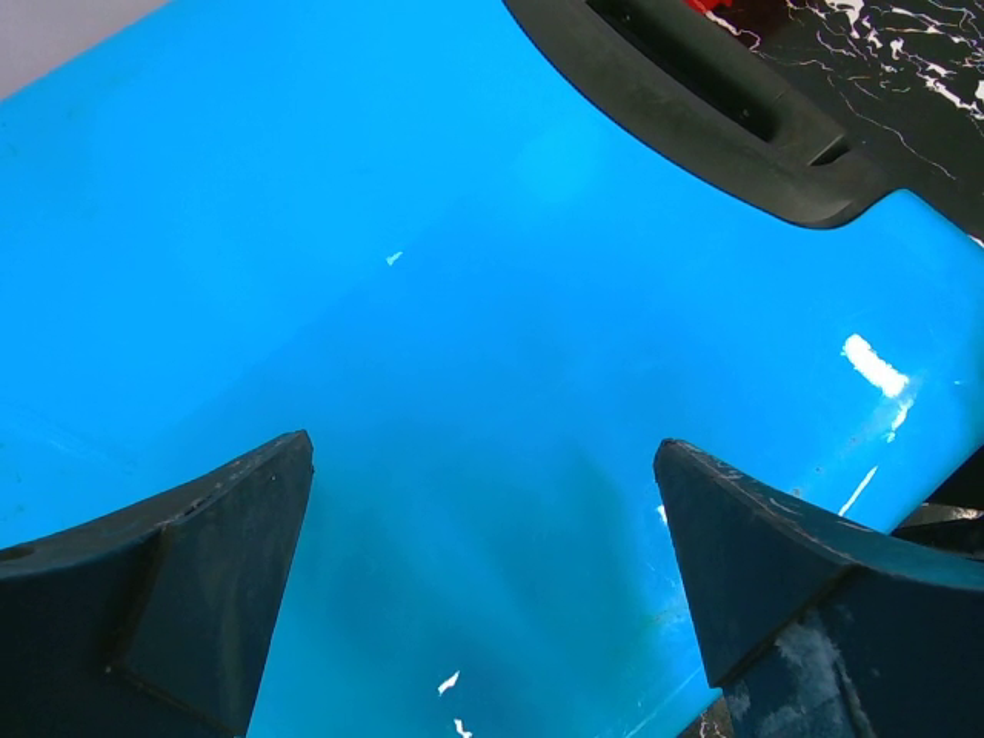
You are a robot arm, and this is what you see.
> Determine whether the black handle located at 735,142 is within 400mm of the end-effector fingertips.
yes
